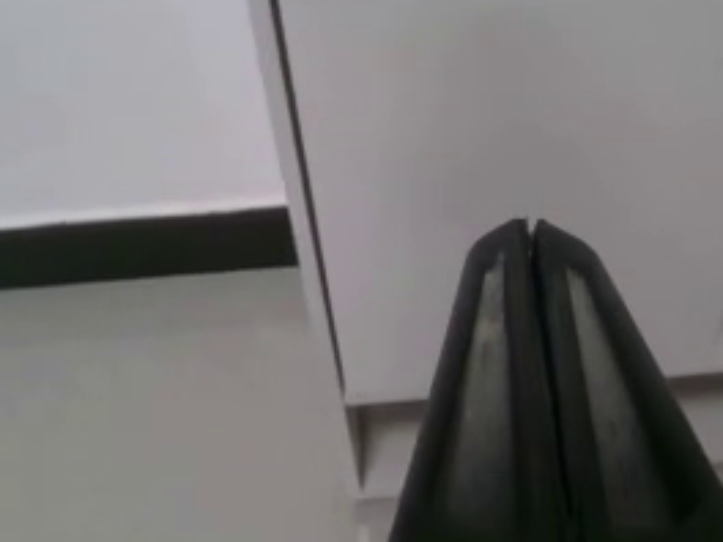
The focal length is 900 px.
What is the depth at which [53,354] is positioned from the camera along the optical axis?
0.727 metres

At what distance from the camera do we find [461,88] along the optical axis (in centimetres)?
38.0

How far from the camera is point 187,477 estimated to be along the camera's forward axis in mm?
652

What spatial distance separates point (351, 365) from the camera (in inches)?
19.97

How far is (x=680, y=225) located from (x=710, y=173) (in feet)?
0.112

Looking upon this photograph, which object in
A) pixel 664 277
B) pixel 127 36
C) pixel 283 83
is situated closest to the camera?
pixel 283 83

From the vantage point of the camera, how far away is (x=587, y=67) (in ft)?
1.231

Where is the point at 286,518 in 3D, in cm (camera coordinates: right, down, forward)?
(-5.1, 17.1, 62.6)

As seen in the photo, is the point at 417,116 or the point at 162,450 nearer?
the point at 417,116

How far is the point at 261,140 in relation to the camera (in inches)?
26.54

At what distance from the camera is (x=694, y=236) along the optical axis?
1.476 feet

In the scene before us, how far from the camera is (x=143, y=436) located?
2.216 feet

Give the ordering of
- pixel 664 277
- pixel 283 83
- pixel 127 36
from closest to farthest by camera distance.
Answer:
pixel 283 83 < pixel 664 277 < pixel 127 36

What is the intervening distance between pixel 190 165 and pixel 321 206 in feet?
0.959

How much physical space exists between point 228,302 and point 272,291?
0.036 meters

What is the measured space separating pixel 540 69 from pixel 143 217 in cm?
42.2

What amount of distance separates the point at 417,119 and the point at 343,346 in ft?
0.504

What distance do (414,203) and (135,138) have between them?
31.7cm

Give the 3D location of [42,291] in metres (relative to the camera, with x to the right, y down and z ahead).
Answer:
(-0.259, 0.017, 0.762)

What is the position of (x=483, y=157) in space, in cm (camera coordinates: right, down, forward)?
(5.6, -5.2, 40.8)

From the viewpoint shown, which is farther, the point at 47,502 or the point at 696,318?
the point at 47,502

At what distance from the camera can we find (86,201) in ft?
2.319

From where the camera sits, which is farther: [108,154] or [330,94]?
[108,154]
